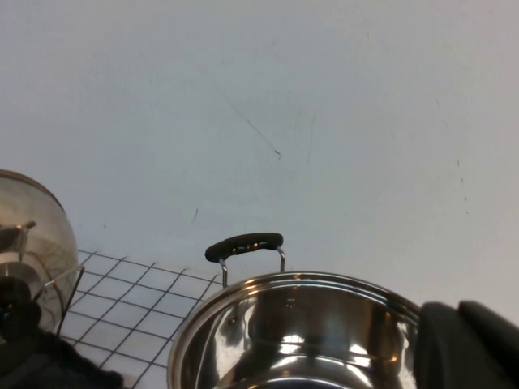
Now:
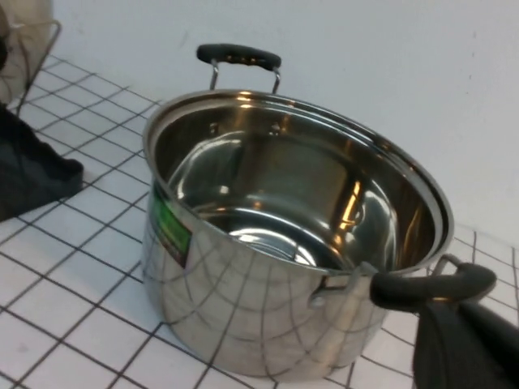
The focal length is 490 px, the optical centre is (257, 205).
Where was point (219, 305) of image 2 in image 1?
out of view
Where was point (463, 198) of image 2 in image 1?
[497, 304]
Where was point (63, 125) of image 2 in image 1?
[100, 326]
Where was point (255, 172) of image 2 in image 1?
[281, 342]
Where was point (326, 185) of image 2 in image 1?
[352, 341]
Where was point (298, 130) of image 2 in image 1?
[312, 297]
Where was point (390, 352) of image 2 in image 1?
out of view
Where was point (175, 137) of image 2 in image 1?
[197, 346]
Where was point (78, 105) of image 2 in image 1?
[111, 299]
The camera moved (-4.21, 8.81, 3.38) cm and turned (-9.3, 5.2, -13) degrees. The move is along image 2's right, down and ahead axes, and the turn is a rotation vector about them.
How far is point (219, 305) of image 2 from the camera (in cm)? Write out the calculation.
Match in image 1: out of view, so can't triangulate
Depth by eye ≈ 32.7 cm
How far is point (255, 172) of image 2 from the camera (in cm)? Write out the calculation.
Match in image 1: (281, 342)
Lens distortion: small
Corrected for the turn = (281, 342) rotated by (9.3, -5.2, 13) degrees = (215, 257)
Shift in y = 257 - 172 = 85 px
Pixels from centre = 257 - 205 = 52 px
Depth = (focal length × move down - pixels from centre × move ahead) / shift = (490 × 8.81 - 52 × 3.38) / 85 = (4316.9 - 175.76) / 85 = 4141.14 / 85 = 48.7 cm
